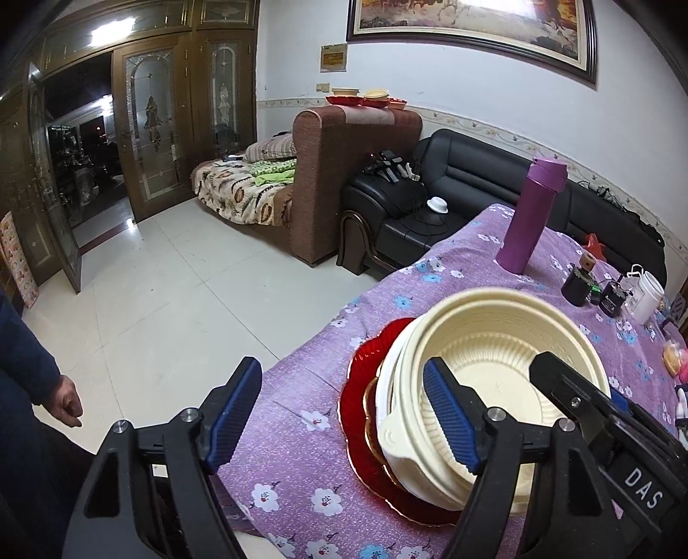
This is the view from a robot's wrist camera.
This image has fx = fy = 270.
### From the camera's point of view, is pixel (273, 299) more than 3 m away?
no

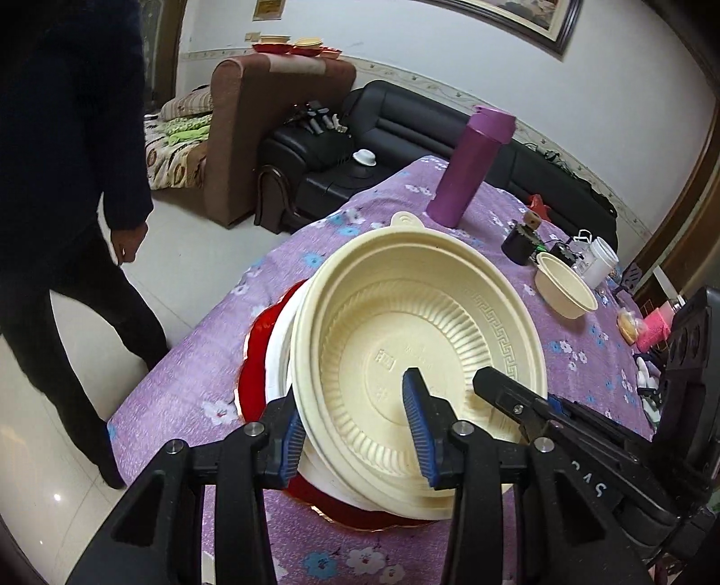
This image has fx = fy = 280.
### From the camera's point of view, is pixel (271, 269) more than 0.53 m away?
no

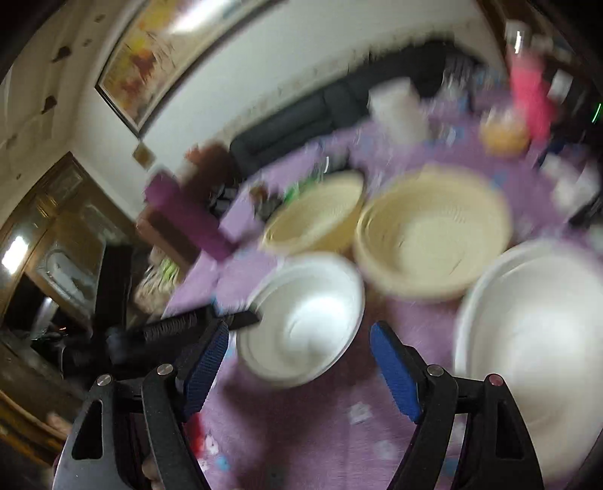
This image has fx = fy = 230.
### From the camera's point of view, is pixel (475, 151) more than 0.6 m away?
no

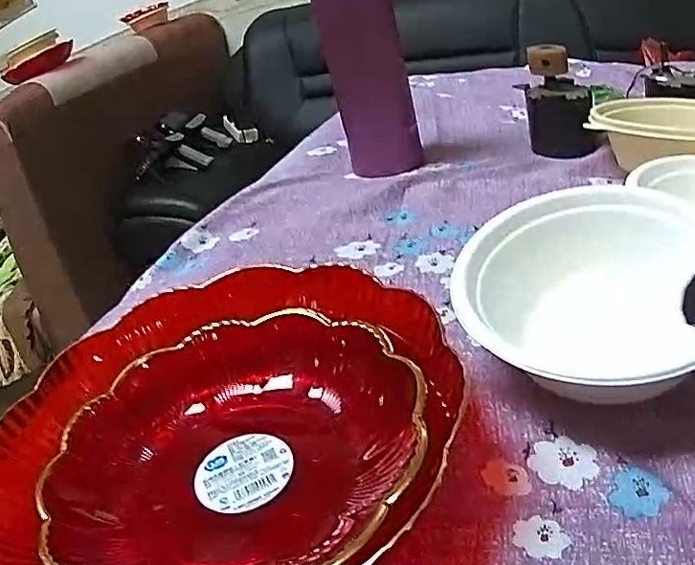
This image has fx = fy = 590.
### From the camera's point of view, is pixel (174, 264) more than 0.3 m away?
yes

